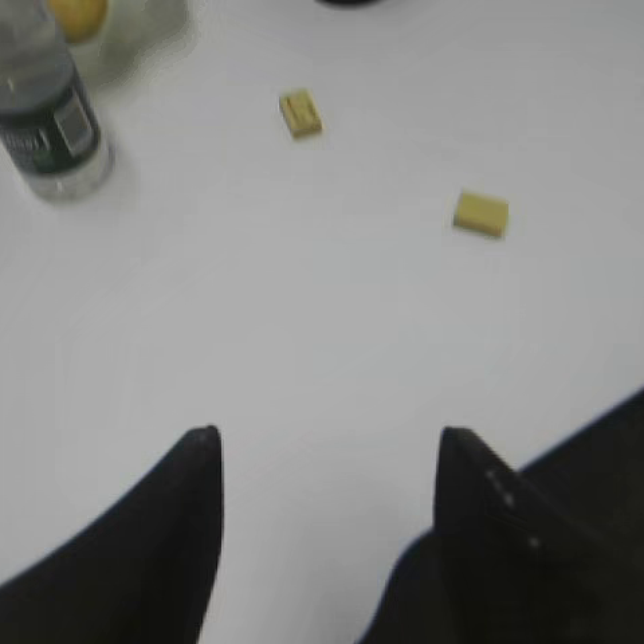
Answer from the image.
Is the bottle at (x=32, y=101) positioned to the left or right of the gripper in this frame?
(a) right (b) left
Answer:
b
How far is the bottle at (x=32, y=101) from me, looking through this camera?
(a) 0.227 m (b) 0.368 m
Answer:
b
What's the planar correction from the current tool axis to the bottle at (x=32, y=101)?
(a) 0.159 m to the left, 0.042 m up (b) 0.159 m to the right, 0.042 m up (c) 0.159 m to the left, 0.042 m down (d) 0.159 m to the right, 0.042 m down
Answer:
a
